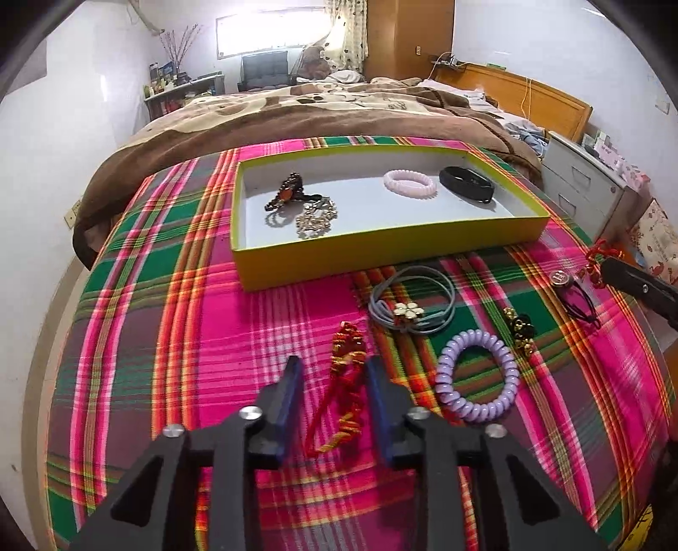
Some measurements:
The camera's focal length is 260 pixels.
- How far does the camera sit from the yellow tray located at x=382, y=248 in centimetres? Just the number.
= 15.7
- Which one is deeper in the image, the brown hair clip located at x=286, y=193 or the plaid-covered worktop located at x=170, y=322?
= brown hair clip
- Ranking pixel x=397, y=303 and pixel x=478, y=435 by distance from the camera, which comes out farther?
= pixel x=397, y=303
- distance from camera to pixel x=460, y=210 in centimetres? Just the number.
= 22.3
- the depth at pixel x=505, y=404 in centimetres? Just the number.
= 10.5
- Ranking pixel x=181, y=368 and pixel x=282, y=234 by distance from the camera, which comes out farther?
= pixel x=282, y=234
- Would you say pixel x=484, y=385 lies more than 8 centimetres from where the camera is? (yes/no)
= yes
